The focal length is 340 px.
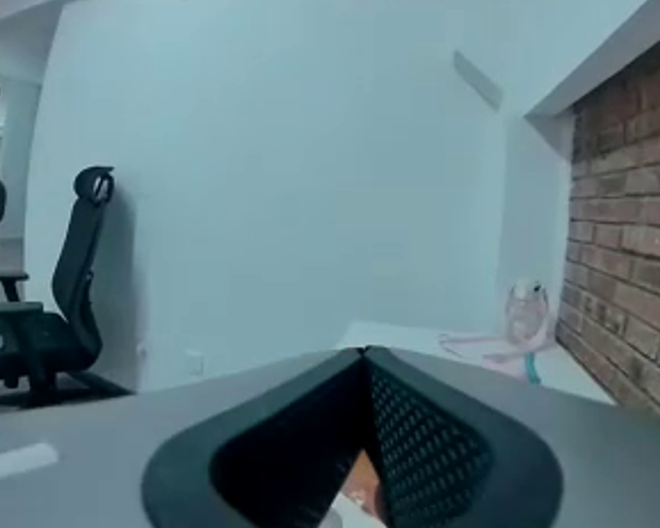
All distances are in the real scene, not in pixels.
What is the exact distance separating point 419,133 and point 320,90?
1.333 feet

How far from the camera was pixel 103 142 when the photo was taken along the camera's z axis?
148.2 cm

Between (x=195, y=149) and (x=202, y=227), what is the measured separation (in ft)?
1.06

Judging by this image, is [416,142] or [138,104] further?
[138,104]

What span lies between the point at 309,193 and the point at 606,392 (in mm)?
1063

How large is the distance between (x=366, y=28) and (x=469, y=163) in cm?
64.5

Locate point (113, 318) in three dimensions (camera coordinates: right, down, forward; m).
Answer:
(-1.060, 0.304, 1.606)

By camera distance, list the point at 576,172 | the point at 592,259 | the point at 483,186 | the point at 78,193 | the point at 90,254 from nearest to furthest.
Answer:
the point at 592,259 < the point at 576,172 < the point at 483,186 < the point at 90,254 < the point at 78,193

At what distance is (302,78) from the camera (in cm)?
117.6

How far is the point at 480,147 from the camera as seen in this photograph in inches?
41.47

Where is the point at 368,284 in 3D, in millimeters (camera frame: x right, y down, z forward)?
(136, 75, 1232)

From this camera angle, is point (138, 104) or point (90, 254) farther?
point (138, 104)

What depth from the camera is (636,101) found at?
0.49 meters

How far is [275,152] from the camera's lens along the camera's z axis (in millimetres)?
1249

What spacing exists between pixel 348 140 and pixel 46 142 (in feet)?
5.79

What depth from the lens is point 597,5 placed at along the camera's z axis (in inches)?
14.63

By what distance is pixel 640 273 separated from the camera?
52.1 centimetres

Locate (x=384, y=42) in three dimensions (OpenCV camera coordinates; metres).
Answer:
(0.192, -0.806, 1.073)

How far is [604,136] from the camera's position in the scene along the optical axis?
645mm

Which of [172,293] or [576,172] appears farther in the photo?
[172,293]

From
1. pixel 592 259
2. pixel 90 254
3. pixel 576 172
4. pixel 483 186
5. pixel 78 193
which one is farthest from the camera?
pixel 78 193

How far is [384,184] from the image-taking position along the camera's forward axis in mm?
1159

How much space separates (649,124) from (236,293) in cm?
140.5
